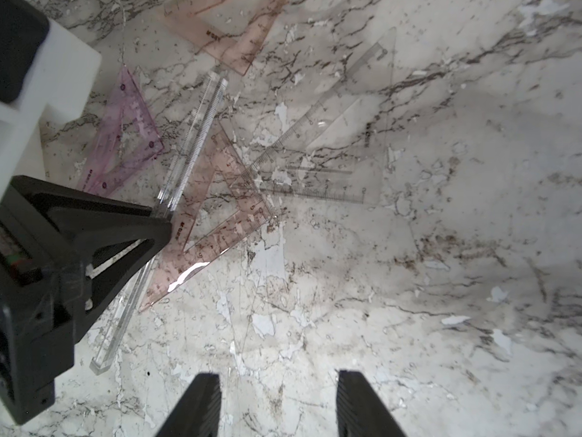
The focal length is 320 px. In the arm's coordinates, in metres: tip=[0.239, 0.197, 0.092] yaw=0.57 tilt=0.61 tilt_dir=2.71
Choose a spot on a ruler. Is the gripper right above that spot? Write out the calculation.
Ruler: at (102, 182)
Where the gripper would land: (326, 317)
Offset right in the image ≈ -0.164 m
Offset up in the image ≈ 0.076 m
Image right, in the arm's axes = (cos(yaw), sin(yaw)) = (cos(0.57), sin(0.57)) = (0.842, 0.540)
Image up, in the arm's axes = (-sin(yaw), cos(yaw)) = (-0.540, 0.842)
Move = offset right × image right + offset up × image up = -0.164 × (0.842, 0.540) + 0.076 × (-0.540, 0.842) = (-0.179, -0.025) m
Goal = tip + move = (0.239, 0.197) + (-0.179, -0.025) = (0.060, 0.172) m
Length of the move = √((-0.179)² + (-0.025)²) = 0.181 m
Lined up (within 0.02 m)? 0.181 ≥ 0.02, so no
